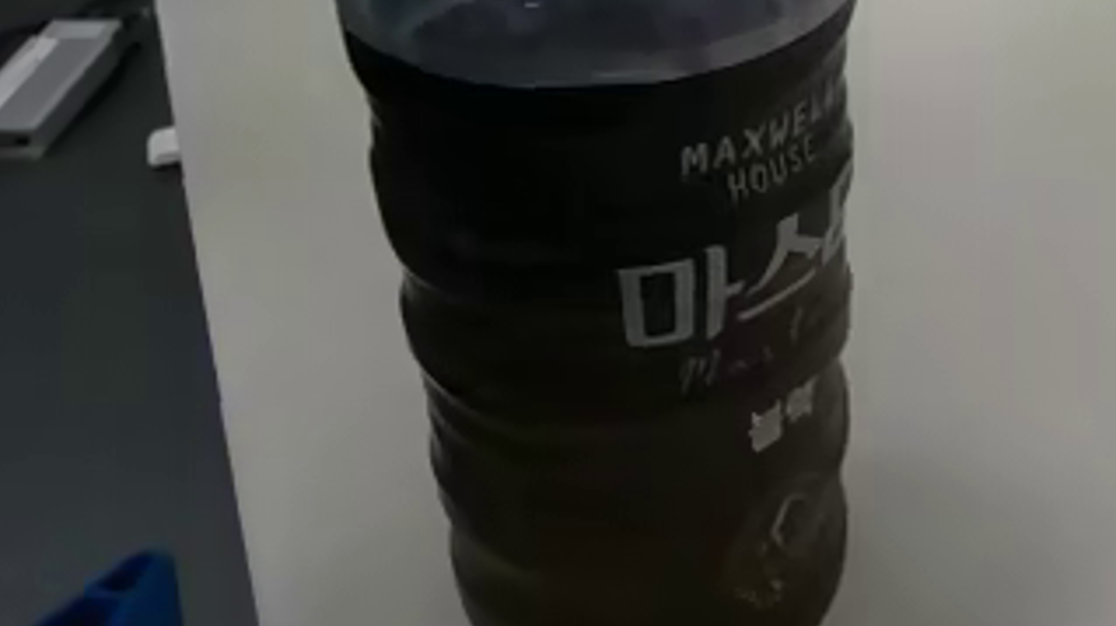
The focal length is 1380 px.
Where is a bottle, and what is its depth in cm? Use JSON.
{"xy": [603, 113], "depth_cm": 15.7}
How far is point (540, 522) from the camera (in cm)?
19.8
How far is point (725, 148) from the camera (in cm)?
16.4
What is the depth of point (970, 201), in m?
0.34
